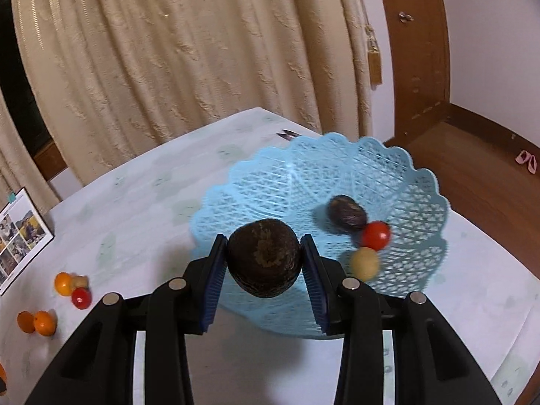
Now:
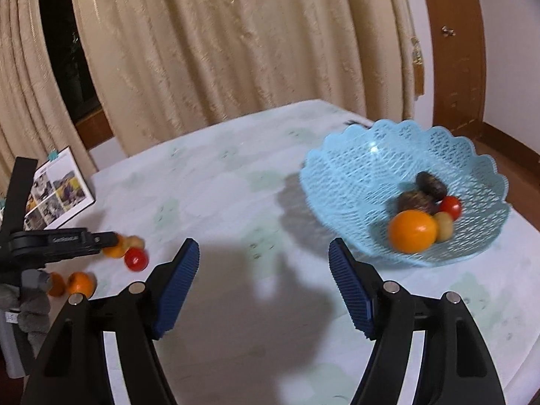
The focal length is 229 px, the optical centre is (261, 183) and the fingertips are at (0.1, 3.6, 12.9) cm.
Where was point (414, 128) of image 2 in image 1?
[339, 141]
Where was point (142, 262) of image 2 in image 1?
[85, 301]
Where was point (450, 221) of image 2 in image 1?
[372, 257]
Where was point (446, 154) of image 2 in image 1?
[379, 168]
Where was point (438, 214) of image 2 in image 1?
[358, 248]
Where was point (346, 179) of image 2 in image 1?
[257, 210]
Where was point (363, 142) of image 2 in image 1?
[278, 165]
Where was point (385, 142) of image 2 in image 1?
[305, 161]
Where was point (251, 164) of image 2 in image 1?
[180, 192]
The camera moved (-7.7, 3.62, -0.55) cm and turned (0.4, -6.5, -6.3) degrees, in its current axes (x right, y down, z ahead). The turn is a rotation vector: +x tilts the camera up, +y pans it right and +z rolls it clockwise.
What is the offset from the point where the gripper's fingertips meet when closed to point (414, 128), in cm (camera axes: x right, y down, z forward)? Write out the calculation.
In image 1: (339, 141)
Lens distortion: too large to triangulate
Depth by eye ≈ 24.2 cm
Right of the camera ≈ 19.8 cm
Down from the camera ≈ -7.2 cm
Offset = (right, down, depth) − fingertips = (19.8, -7.2, 24.2) − (0.1, 3.6, 12.9) = (19.7, -10.8, 11.3) cm
Would closing now pinch that exact spot? no
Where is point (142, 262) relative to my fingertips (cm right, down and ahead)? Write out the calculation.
In image 1: (85, 301)
Lens distortion: too large to triangulate
Depth by eye ≈ 22.4 cm
Right of the camera ≈ -13.6 cm
Down from the camera ≈ 8.9 cm
Offset = (right, down, depth) − fingertips = (-13.6, 8.9, 22.4) − (0.1, 3.6, 12.9) = (-13.7, 5.3, 9.5) cm
Would closing now pinch that exact spot? no
